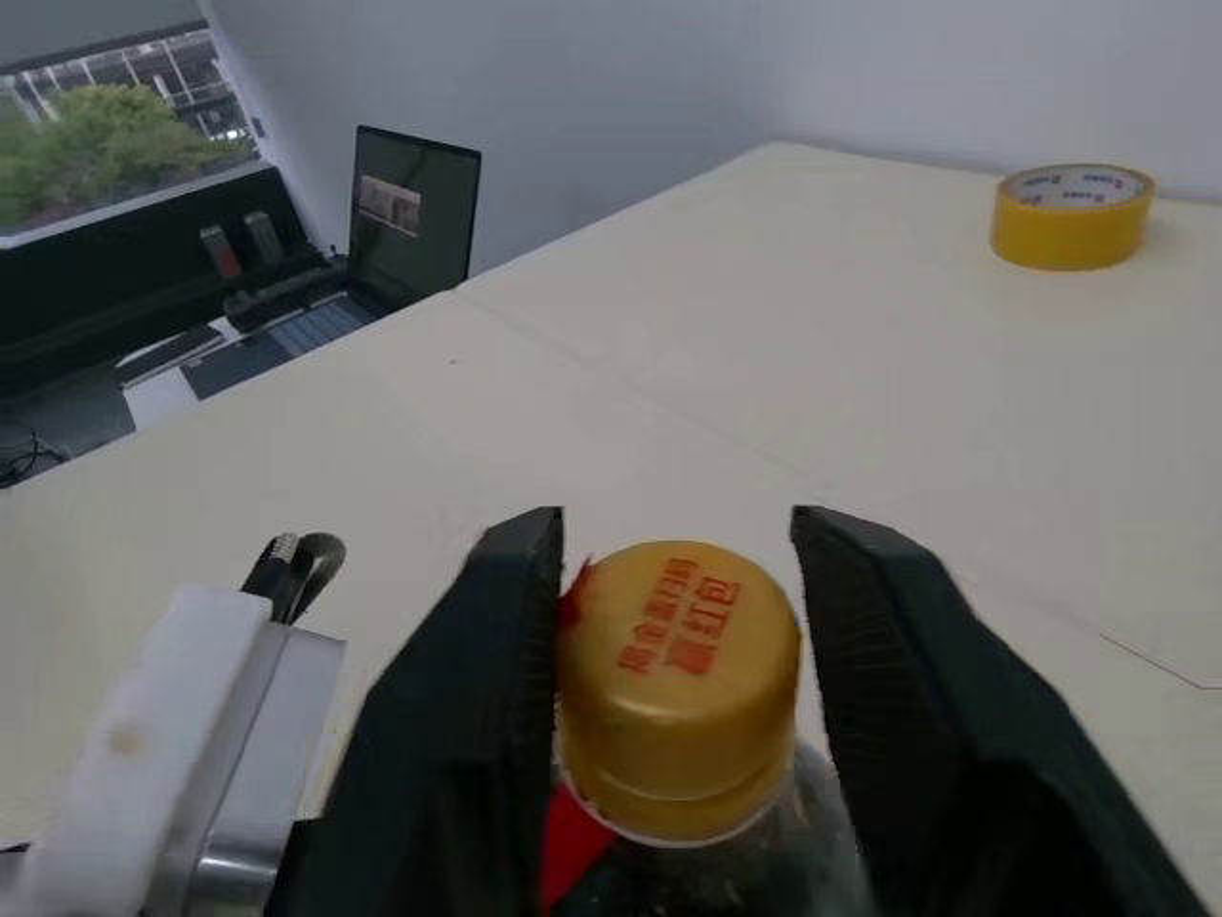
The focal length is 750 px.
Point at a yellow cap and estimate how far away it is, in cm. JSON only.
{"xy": [680, 650], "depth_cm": 8.3}
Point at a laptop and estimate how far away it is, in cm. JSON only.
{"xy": [413, 186], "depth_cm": 89.8}
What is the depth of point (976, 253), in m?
0.545
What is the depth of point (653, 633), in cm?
8.6
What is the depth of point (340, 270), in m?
0.992
